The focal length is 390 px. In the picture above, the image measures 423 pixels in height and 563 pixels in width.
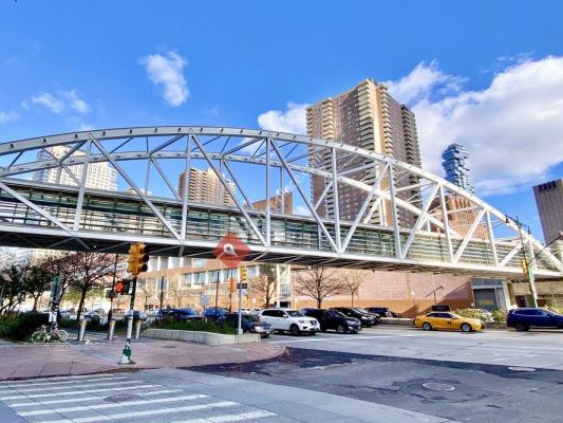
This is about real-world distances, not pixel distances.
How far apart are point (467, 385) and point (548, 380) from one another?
230cm

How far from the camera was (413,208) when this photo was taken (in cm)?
5070

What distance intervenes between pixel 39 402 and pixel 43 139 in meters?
23.9

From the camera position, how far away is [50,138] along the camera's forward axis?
88.8ft

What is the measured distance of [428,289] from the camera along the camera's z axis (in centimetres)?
6489

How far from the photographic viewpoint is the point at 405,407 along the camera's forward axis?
25.3ft

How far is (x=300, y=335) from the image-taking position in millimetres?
28258

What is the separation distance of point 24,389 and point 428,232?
49.1 meters

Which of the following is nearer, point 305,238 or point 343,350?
point 343,350

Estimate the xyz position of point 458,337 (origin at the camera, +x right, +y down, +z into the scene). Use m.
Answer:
(10.86, 7.73, 24.52)

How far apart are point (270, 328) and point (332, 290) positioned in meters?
32.5

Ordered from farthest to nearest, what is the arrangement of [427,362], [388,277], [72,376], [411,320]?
[388,277] → [411,320] → [427,362] → [72,376]

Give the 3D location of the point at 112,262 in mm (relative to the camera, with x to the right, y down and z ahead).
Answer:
(-19792, 6002, 45626)

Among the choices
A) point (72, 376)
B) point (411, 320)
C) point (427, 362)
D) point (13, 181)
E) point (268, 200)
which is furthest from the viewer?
point (411, 320)

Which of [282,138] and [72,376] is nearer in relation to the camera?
[72,376]

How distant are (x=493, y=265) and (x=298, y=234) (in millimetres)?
30041

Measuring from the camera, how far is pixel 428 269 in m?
49.5

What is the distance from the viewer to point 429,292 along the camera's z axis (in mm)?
64583

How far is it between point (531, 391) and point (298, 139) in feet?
107

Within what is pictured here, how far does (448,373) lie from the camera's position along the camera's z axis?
1157 centimetres

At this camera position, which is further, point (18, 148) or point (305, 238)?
point (305, 238)

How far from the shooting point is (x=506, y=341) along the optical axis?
71.6ft

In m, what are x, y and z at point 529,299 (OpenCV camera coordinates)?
(41.82, 14.88, 67.89)
